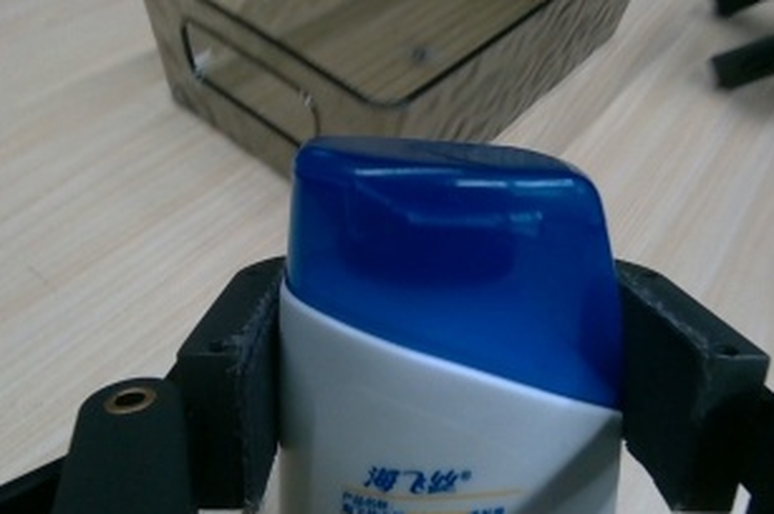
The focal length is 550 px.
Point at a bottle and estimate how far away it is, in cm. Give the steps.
Location: (452, 326)
Edges: (283, 350), (618, 350)
Span in pixels = 618 − 283 = 335 px
Actual span ≈ 4.9 cm
Distance from the camera = focal length × actual span ÷ span in pixels = 550 × 4.9 ÷ 335 = 8.0 cm
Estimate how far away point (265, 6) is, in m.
0.316
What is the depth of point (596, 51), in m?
0.368
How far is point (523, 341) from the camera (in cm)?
7.6
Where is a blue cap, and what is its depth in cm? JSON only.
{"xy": [450, 250], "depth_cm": 7.4}
